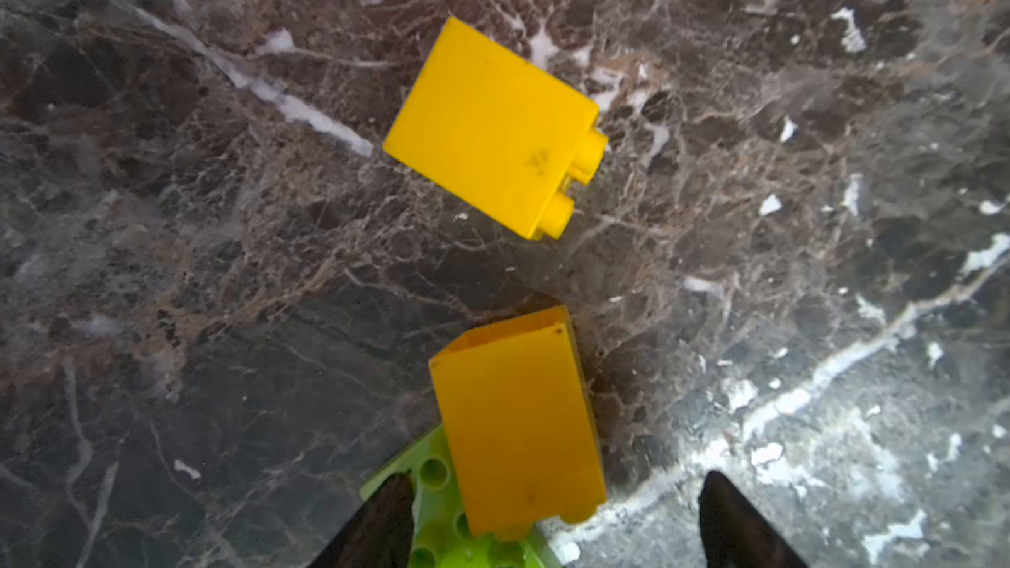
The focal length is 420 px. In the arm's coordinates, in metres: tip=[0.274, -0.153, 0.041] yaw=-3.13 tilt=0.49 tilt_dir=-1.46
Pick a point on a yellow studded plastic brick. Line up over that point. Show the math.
Yellow studded plastic brick: at (507, 372)
Spot straight below the gripper: (547, 498)
Gap right in the picture ≈ -0.009 m
Gap up in the picture ≈ 0.026 m
Picture right, in the arm's axes = (cos(yaw), sin(yaw)) = (cos(-3.13), sin(-3.13)) = (-1.000, -0.012)
Picture up, in the arm's axes = (-sin(yaw), cos(yaw)) = (0.012, -1.000)
Move = gap right × picture right + gap up × picture up = -0.009 × (-1.000, -0.012) + 0.026 × (0.012, -1.000) = (0.009, -0.026) m
Target = tip + move = (0.274, -0.153) + (0.009, -0.026) = (0.283, -0.179) m
Length of the move = √(0.009² + (-0.026)²) = 0.028 m
Lined up before moving (within 0.02 m)? 0.028 ≥ 0.02, so no
